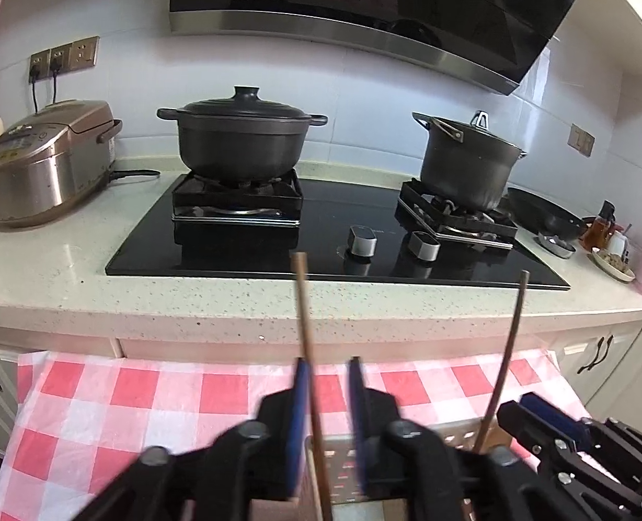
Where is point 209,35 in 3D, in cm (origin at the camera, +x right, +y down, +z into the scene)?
(-27.7, -56.7, 62.4)

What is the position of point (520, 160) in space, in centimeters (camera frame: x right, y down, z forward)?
(68.4, -36.5, 92.5)

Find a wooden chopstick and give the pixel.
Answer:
(305, 322)

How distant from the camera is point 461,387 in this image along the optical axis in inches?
15.21

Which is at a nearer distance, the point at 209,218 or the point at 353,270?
the point at 353,270

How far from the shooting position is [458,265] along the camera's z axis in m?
0.493

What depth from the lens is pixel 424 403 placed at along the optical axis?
0.358 m

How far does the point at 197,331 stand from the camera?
0.317 meters

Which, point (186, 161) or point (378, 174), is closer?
point (186, 161)

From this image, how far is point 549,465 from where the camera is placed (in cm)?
9.8

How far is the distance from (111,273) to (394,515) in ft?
1.339

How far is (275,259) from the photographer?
421 millimetres

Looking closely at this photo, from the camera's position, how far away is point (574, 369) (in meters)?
0.610

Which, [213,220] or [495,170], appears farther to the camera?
[495,170]

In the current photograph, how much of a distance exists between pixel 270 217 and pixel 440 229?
0.311 m

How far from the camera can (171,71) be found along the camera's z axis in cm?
65.4

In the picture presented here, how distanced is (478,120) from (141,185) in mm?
734

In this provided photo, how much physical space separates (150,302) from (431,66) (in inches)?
31.65
